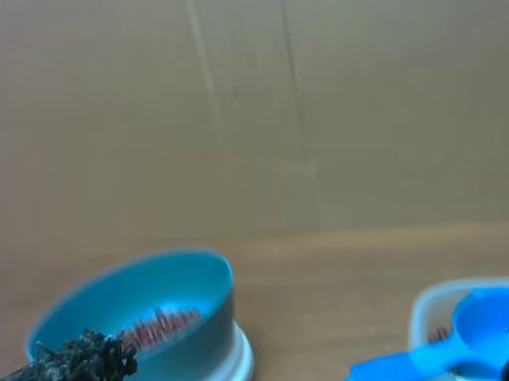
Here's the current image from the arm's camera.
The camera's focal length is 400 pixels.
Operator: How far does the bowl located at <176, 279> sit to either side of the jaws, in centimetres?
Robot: From here, 14.8 centimeters to the left.
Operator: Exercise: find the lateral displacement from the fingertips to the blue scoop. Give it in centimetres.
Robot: Probably 13.6 centimeters to the right.
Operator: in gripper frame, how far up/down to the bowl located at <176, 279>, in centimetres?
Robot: Go 16.9 centimeters down.
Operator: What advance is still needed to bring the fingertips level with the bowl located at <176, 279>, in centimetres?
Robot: I'd say 27.6 centimeters.
